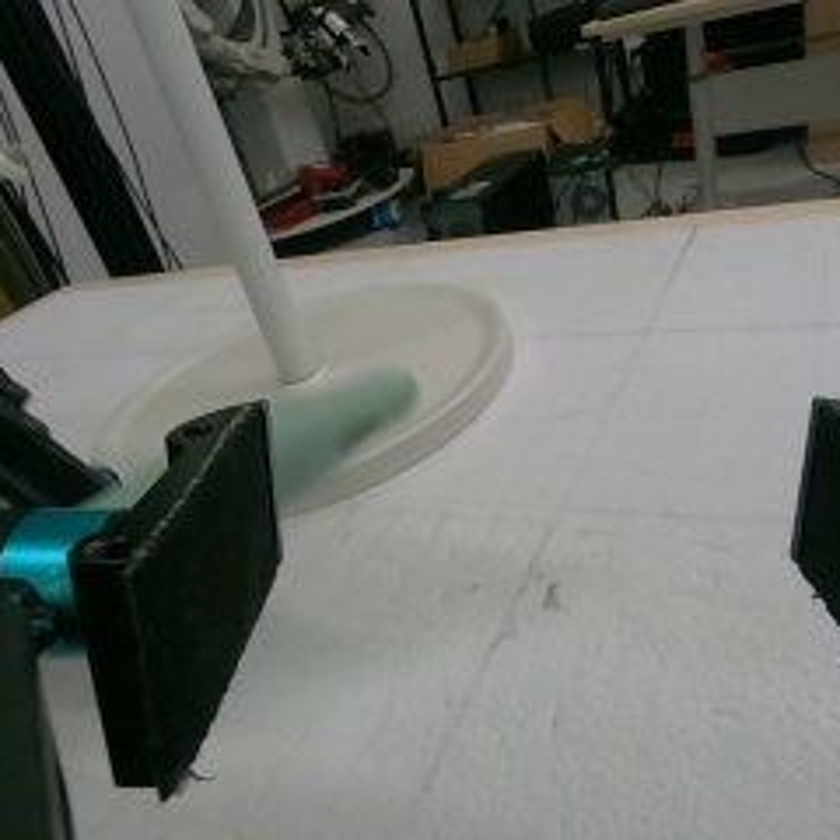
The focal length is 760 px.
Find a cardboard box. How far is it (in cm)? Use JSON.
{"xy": [544, 127], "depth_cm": 241.7}
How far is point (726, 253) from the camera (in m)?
0.395
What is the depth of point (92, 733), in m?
0.223
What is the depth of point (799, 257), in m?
0.370
